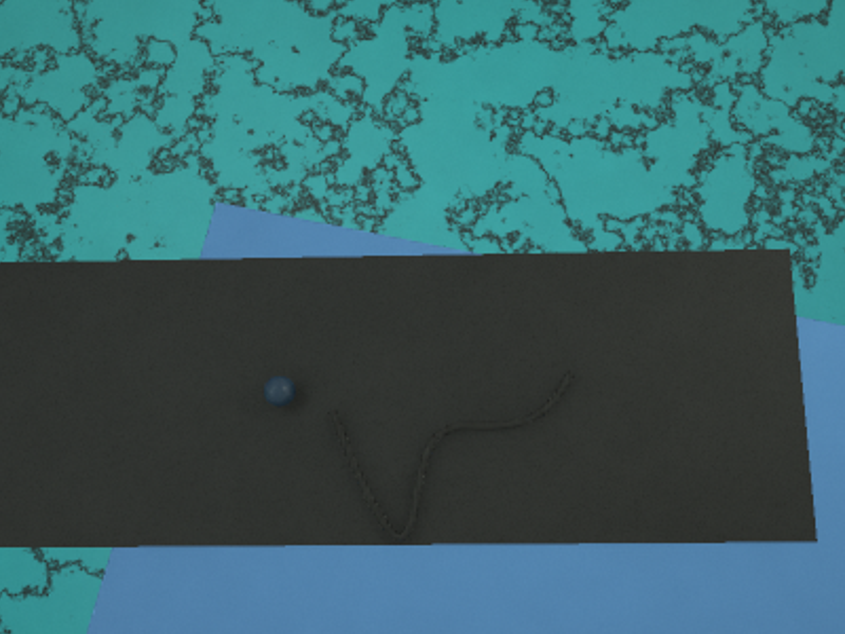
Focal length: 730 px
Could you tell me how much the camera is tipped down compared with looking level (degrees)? 74
